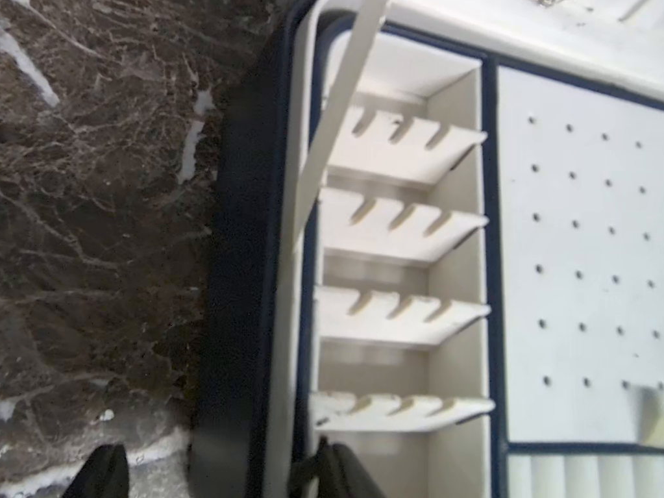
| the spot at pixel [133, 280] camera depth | 0.15 metres |
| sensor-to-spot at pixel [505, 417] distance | 0.13 metres |
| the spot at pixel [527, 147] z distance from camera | 0.15 metres |
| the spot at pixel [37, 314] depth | 0.13 metres |
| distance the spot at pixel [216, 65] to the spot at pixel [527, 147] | 0.12 metres |
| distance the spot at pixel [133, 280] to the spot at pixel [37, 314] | 0.03 metres |
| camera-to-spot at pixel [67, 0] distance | 0.14 metres |
